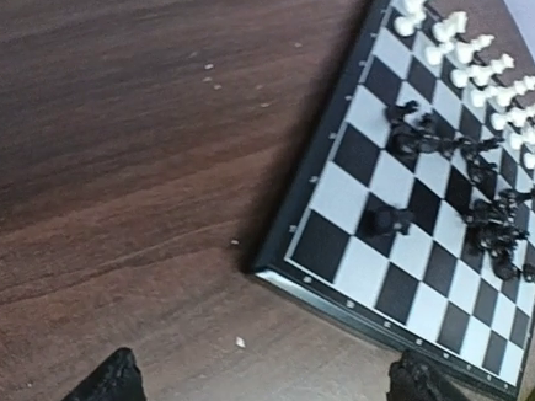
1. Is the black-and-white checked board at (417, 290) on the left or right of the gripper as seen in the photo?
right
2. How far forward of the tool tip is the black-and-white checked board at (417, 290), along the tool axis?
approximately 12.4 centimetres
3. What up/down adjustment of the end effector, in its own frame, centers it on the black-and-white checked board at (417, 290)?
down: 8.9 centimetres
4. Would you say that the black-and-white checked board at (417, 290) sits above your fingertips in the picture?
yes
